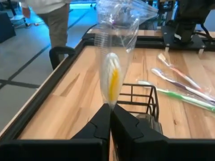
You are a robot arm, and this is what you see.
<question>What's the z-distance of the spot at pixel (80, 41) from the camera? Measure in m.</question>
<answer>about 0.588 meters</answer>
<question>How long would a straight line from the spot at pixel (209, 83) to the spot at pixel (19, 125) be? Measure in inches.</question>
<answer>about 18.1 inches</answer>
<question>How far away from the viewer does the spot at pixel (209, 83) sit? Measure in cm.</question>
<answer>about 38.4 centimeters</answer>
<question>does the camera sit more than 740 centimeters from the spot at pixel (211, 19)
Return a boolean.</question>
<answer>false</answer>
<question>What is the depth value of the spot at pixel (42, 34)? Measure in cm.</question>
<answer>about 310.0 centimeters</answer>
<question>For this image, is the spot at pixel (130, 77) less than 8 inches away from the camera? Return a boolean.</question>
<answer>false</answer>
